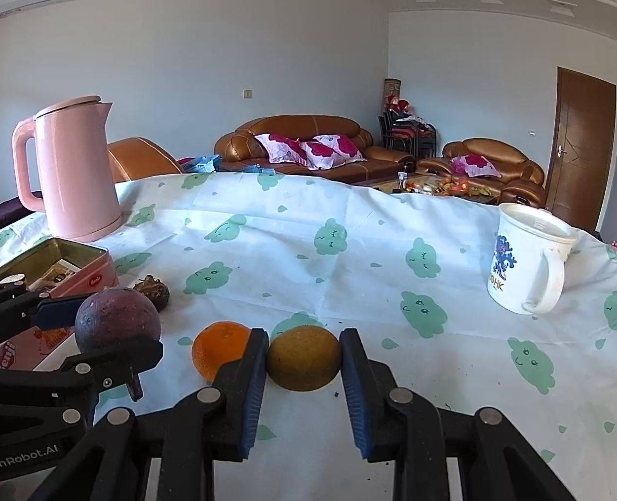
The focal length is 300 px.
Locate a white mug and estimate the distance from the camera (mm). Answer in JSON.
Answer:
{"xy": [527, 260], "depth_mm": 236}

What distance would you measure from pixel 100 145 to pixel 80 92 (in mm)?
2189

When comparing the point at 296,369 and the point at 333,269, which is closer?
the point at 296,369

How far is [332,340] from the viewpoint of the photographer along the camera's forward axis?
11.1 cm

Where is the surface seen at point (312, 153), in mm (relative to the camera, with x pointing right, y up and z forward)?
(40, 875, 2642)

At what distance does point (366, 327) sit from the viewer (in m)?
0.24

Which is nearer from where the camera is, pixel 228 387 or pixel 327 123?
pixel 228 387

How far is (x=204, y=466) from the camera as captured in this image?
0.05 metres

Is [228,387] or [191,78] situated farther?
[191,78]

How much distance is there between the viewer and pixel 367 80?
380.0 cm

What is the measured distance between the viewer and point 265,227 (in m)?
0.41

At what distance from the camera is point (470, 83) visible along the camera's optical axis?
127.45 inches

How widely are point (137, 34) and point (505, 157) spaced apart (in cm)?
397.1

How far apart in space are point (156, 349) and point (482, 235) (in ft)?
1.25

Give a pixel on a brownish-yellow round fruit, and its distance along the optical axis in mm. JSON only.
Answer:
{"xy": [304, 357], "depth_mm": 104}

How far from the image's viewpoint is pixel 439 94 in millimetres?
3609

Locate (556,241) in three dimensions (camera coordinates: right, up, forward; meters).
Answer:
(0.232, 0.011, 0.214)

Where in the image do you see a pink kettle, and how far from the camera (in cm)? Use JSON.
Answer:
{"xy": [71, 171], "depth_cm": 34.0}

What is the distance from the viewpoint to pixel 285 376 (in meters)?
0.10

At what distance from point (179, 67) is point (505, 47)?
3899 millimetres
